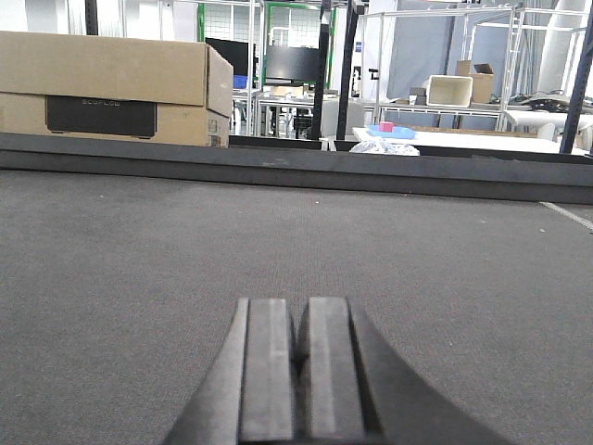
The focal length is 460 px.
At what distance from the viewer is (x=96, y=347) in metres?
0.396

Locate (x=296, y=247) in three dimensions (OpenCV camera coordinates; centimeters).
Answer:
(0.3, 5.4, 64.4)

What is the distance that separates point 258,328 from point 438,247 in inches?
24.01

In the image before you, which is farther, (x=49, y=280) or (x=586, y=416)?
(x=49, y=280)

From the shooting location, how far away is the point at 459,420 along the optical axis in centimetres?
7.3

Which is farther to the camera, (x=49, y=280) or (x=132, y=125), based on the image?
(x=132, y=125)

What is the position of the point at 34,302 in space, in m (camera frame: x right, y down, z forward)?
(-0.258, 0.094, 0.463)

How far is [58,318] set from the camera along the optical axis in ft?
1.434

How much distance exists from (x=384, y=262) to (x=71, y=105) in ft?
2.481

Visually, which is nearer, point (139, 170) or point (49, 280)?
point (49, 280)

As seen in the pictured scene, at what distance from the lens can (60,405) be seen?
1.073 ft

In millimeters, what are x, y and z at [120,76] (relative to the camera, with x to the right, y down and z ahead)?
(-360, -274, 963)

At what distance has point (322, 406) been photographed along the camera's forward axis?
7.9 cm

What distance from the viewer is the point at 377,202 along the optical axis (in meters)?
0.884

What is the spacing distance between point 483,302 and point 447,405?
480 mm

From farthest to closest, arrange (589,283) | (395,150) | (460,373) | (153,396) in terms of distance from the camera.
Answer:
(395,150), (589,283), (460,373), (153,396)

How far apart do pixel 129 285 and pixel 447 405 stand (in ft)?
1.577

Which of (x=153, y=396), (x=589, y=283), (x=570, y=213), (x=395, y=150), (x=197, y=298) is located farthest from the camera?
(x=395, y=150)

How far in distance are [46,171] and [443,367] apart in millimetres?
923

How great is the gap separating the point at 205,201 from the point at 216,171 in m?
0.158

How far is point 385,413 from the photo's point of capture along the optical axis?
0.072 meters

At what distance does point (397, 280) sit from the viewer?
21.85 inches

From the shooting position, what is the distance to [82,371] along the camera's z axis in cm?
36.4
